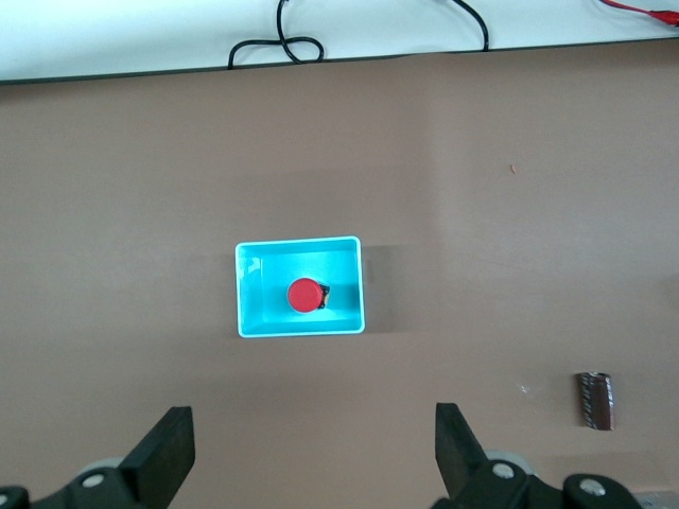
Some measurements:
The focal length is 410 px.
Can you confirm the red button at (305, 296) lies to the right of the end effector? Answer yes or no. No
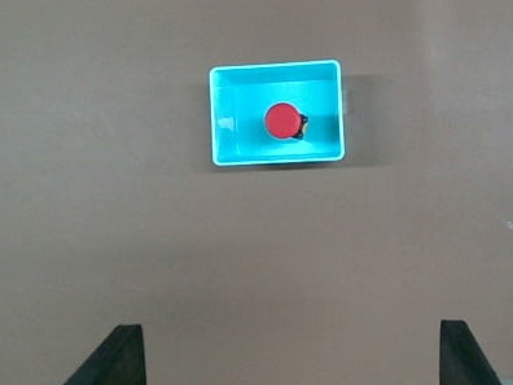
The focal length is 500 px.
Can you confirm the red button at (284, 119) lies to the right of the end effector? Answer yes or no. No
